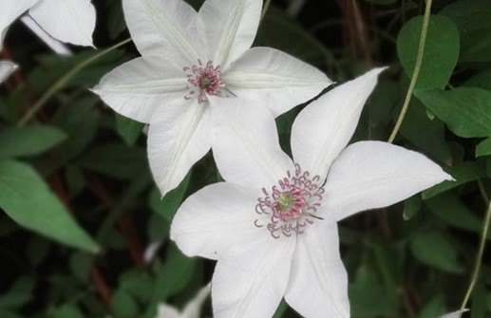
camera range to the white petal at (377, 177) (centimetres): 41.0
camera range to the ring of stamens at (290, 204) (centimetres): 42.6
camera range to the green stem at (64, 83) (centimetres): 54.0
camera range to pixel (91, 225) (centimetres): 62.5
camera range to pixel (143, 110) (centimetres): 43.3
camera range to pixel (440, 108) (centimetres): 41.3
